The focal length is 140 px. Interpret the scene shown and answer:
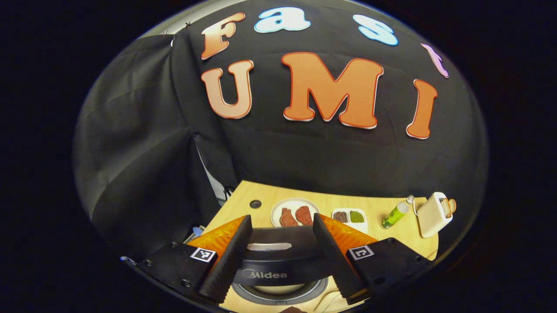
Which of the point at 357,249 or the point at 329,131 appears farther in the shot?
the point at 329,131

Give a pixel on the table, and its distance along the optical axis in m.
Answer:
(322,204), 0.592 m

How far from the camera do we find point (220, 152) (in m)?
0.916

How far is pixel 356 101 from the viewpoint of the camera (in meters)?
0.389

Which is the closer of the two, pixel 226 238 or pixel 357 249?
pixel 357 249

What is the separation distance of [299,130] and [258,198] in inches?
16.63

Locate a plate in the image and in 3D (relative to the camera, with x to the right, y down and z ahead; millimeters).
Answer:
(279, 207), at (0, 255, 586)

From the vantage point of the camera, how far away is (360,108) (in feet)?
1.309

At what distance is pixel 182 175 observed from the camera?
81.0 centimetres

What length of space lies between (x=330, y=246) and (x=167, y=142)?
90.2 cm

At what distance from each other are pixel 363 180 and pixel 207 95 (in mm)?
924

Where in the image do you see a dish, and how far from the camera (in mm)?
(350, 217), 488 mm

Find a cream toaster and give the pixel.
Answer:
[430,215]

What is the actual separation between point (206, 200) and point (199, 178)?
282mm

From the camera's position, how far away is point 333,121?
1.530ft

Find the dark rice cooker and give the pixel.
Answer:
(279, 260)

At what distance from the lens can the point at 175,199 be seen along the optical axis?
2.442ft

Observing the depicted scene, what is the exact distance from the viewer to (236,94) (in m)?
0.544

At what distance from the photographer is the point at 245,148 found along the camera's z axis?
2.330ft

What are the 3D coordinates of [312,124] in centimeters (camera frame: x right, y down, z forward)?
(12.7, -14.1, 50.6)

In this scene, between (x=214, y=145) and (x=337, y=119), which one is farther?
(x=214, y=145)

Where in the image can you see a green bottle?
(395, 213)

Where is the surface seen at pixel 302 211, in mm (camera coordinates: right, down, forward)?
(99, 265, 549)
